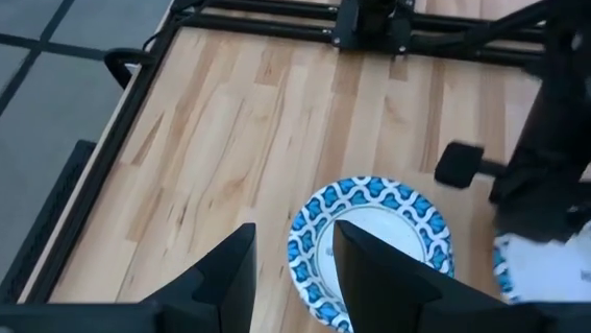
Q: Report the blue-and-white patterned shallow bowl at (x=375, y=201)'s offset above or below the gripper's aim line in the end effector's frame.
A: down: 0.123 m
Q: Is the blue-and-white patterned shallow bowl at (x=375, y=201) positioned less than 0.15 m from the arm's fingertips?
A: nope
